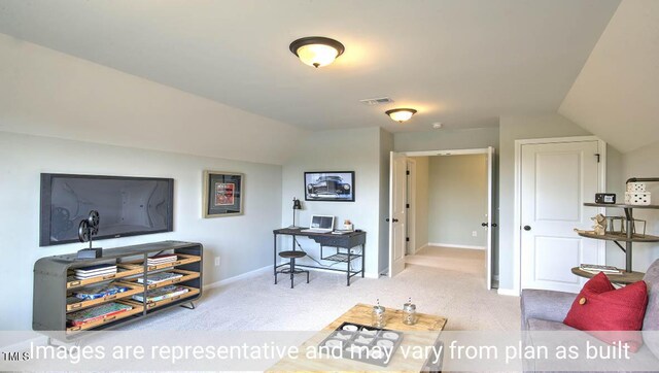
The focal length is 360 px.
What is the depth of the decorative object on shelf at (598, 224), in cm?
320.9
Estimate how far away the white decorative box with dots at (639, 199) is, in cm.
285.0
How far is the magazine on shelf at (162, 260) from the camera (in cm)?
360.6
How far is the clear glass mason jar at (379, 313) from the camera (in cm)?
244.5
